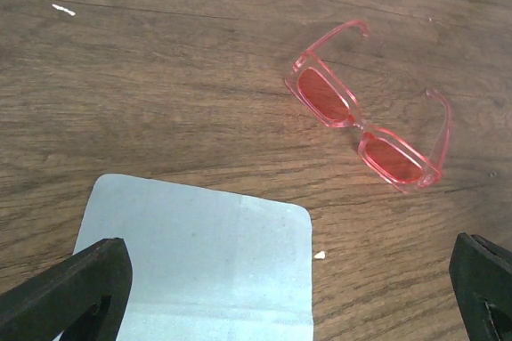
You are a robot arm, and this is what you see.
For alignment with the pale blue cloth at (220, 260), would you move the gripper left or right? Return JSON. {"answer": "left"}
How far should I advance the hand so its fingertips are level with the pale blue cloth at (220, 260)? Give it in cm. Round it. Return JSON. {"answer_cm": 8}
